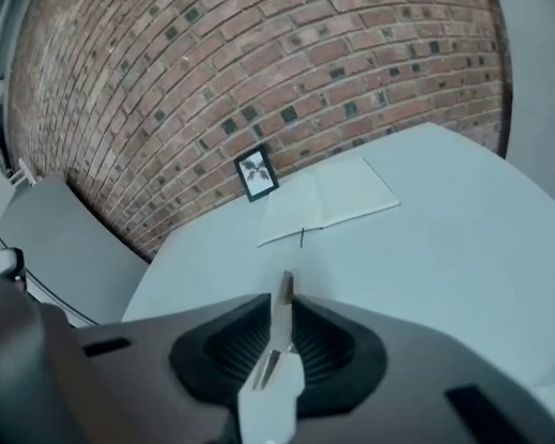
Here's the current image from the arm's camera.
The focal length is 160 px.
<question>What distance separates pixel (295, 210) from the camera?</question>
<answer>372mm</answer>
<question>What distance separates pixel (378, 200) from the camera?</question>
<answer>268mm</answer>
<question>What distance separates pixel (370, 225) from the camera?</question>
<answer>247mm</answer>
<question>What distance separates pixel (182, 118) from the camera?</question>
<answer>425mm</answer>
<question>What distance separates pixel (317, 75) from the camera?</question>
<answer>337mm</answer>
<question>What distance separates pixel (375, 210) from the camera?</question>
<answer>258mm</answer>
